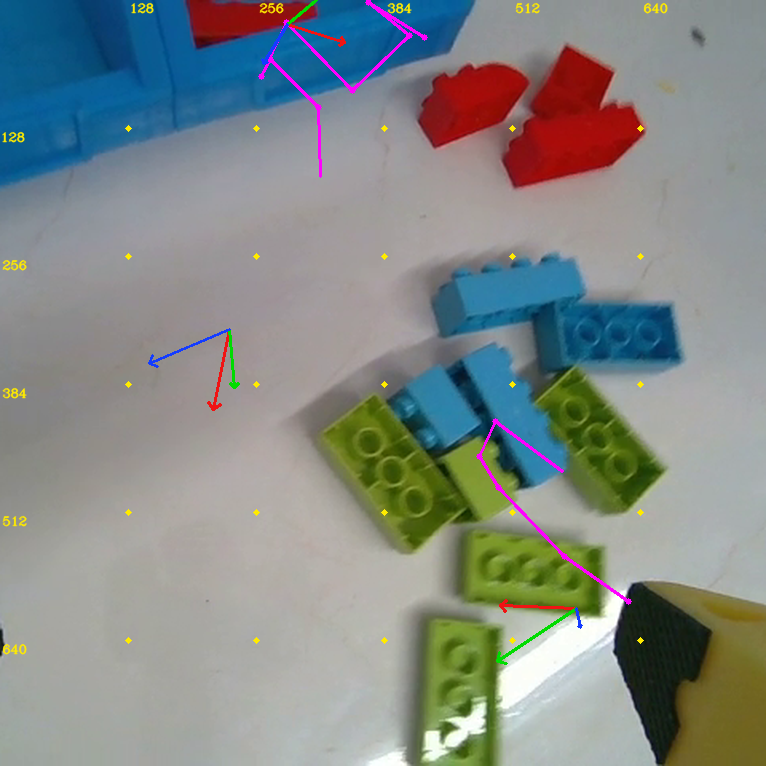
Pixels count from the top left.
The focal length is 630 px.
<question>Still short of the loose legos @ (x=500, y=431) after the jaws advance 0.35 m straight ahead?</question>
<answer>No</answer>
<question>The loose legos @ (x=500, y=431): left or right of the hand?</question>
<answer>Measured against the claw, the loose legos @ (x=500, y=431) lies right.</answer>
